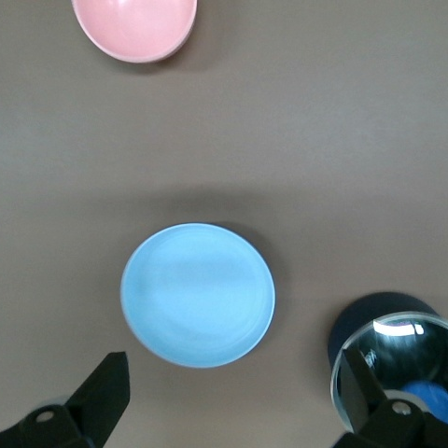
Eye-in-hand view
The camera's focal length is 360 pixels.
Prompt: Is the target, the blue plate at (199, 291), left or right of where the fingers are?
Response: left

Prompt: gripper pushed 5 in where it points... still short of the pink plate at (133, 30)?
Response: yes

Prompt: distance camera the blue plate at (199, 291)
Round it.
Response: 19 in

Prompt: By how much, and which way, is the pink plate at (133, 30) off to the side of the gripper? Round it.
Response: 5 in left

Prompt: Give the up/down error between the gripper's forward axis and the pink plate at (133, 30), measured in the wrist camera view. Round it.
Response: 10 in up

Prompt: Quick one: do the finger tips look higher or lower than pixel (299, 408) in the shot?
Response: higher

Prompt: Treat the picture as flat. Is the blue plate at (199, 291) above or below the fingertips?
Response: above

